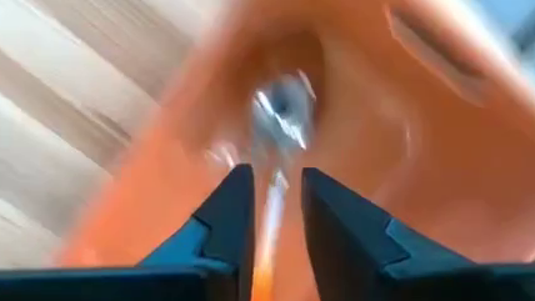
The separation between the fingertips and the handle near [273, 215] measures 11.2 centimeters.
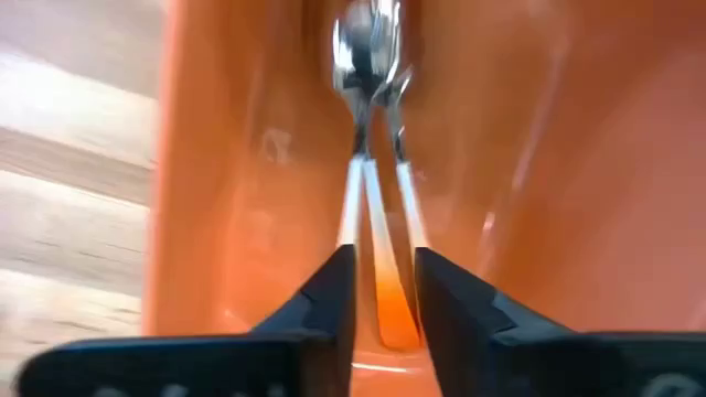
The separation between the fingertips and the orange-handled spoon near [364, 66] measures 6.3 centimeters.
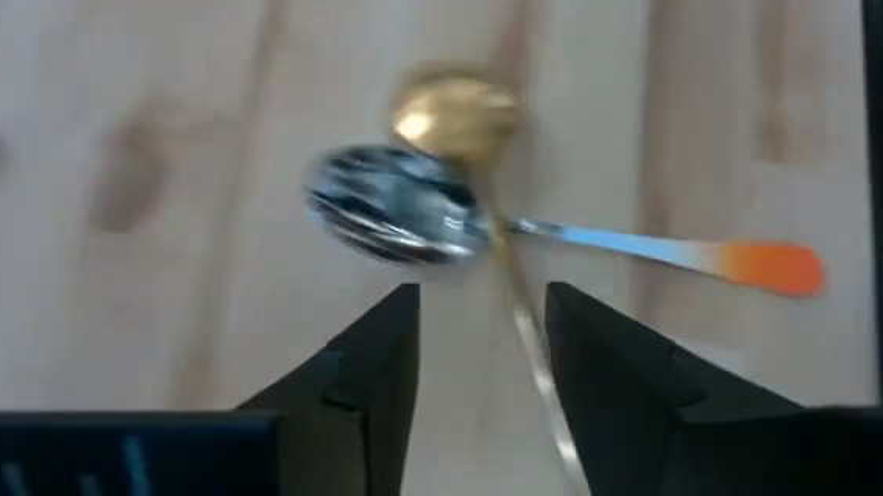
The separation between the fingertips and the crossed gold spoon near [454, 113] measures 7.2 centimeters.
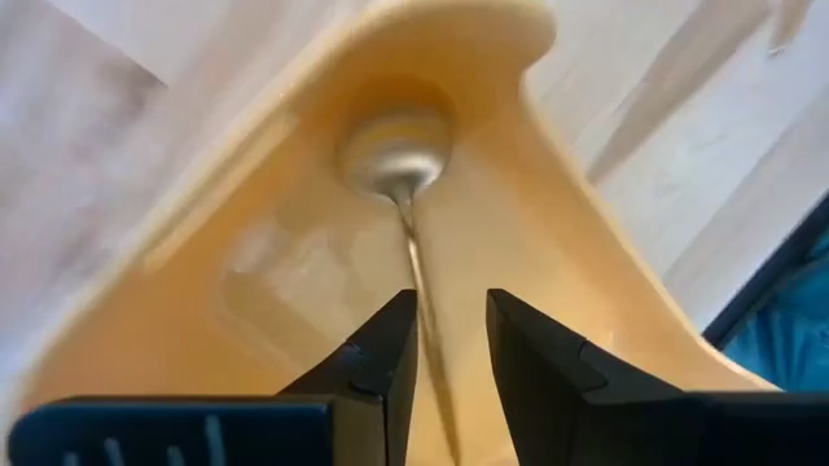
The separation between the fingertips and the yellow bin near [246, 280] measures 9.3 centimeters.
